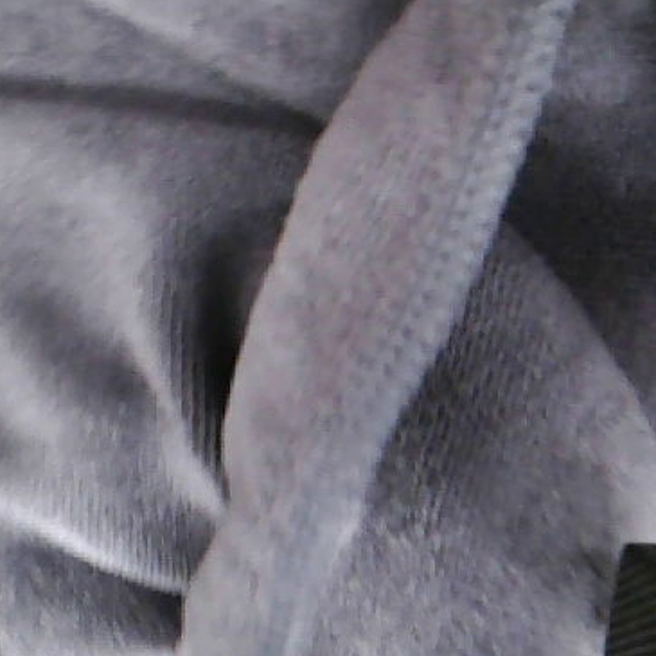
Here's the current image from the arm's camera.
How much left-right adjustment before the fingers are lined up with the towel at (484,529)?
1 inch right
please estimate depth for the towel at (484,529)
5 inches
